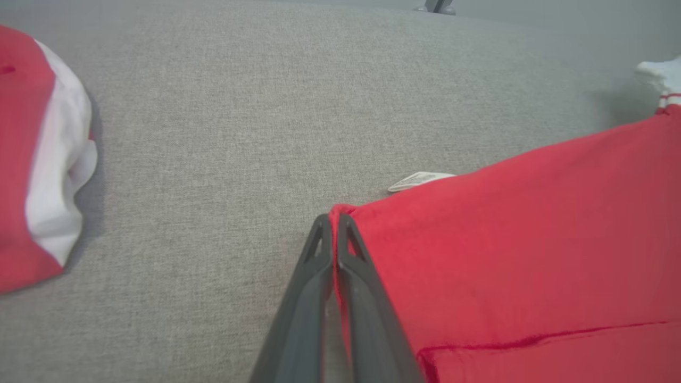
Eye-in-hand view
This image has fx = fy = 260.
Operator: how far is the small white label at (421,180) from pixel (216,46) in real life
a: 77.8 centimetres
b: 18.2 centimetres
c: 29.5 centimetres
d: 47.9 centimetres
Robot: b
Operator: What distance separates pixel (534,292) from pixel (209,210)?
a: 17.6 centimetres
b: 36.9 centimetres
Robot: a
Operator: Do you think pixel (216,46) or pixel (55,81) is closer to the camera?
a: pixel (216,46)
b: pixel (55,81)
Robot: b
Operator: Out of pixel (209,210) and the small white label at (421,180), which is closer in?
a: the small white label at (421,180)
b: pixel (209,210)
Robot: b
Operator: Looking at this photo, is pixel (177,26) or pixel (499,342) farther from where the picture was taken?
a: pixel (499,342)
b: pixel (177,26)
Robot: b
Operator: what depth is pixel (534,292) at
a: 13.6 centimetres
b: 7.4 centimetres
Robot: a
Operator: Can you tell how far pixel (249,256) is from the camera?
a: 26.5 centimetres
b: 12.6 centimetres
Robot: b
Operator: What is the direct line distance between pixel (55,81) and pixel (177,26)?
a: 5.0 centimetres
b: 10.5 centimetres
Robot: b
